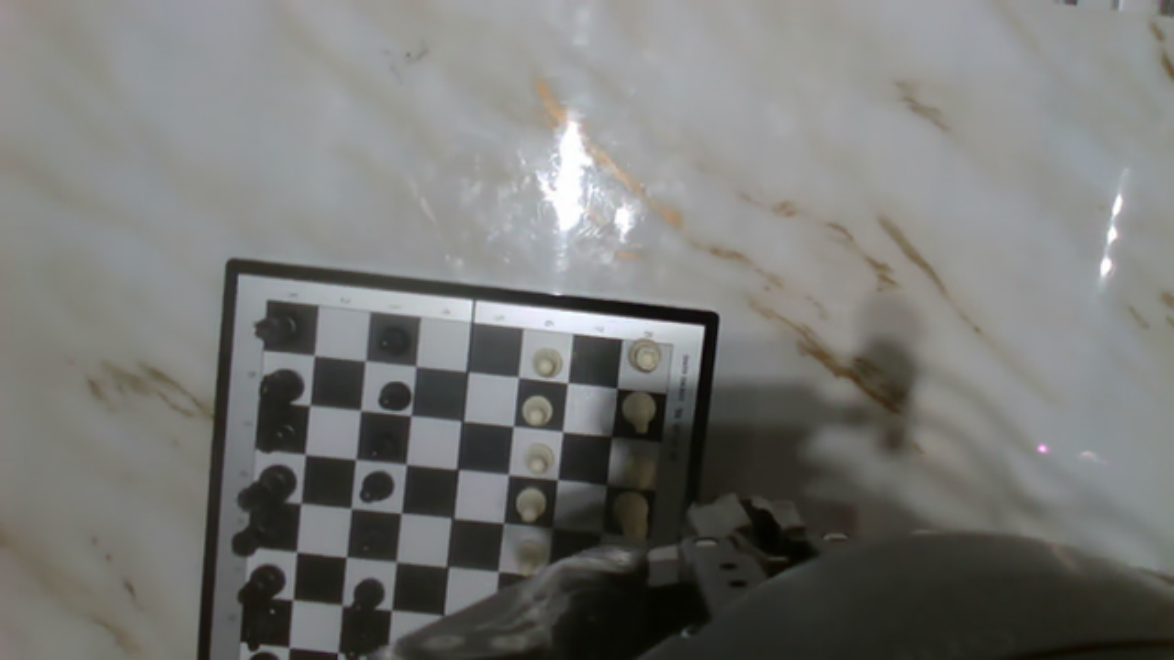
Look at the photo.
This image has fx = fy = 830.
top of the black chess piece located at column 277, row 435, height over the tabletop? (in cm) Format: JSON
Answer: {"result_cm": 1.6}
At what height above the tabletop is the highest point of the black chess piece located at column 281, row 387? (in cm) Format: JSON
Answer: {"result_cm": 1.6}
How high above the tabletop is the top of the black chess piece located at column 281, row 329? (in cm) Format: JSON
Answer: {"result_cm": 1.7}
